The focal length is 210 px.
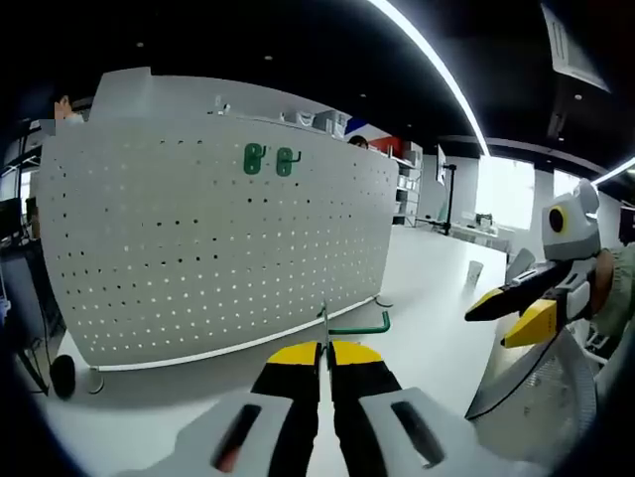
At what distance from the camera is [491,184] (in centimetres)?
399.0

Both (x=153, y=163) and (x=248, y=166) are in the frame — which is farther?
(x=248, y=166)

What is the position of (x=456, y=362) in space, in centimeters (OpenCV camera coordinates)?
(26.5, 23.3, 29.6)

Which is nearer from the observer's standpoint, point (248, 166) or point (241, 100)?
point (248, 166)

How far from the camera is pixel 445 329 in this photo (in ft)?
1.336

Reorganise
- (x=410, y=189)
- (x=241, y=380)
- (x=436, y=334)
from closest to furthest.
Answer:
(x=241, y=380) → (x=436, y=334) → (x=410, y=189)

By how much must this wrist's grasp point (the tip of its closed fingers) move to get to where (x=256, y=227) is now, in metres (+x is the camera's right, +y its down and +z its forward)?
(-0.090, -0.073, 0.170)

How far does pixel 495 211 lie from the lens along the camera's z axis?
395.9cm

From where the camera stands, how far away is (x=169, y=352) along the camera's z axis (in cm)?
23.5

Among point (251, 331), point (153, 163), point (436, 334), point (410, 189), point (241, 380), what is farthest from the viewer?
point (410, 189)

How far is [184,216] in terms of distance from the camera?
8.80 inches

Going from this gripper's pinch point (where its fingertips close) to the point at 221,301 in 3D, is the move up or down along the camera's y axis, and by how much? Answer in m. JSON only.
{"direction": "down", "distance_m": 0.038}

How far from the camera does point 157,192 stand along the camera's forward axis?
0.633ft

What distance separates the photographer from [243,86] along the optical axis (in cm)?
217.1

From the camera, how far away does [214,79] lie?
73.83 inches

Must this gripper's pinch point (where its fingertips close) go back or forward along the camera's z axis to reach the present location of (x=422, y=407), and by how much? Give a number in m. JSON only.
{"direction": "back", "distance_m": 0.080}

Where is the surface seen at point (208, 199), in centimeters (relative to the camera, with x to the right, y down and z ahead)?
(-14.4, -5.6, 24.0)

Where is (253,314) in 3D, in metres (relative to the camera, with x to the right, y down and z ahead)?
(-0.113, 0.120, 0.325)

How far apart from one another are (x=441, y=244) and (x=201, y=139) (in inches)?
60.54

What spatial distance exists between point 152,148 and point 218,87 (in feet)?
9.395

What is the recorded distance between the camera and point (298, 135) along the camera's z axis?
29.3cm

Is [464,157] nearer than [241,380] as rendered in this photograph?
No

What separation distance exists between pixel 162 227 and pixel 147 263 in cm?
5.4

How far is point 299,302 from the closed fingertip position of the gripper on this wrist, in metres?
0.268

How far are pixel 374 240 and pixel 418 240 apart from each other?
1.051 m

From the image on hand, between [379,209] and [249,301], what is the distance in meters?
0.339

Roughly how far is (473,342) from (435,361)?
0.138 meters
